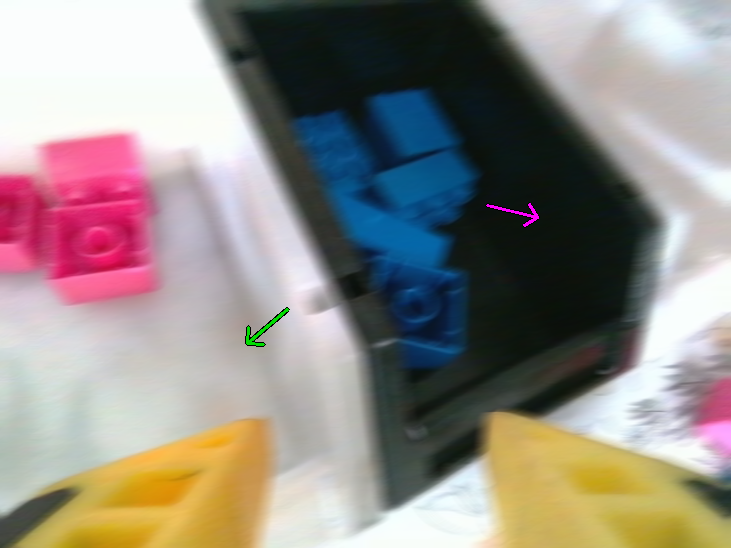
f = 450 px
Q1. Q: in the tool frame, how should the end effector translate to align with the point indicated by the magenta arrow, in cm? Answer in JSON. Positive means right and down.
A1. {"right_cm": 7.1, "down_cm": -1.0}

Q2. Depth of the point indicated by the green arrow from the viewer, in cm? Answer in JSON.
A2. {"answer_cm": 18.1}

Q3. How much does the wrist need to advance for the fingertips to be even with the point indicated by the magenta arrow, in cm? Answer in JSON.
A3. {"answer_cm": 11.6}

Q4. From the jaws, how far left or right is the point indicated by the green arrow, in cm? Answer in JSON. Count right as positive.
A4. {"right_cm": -5.2}

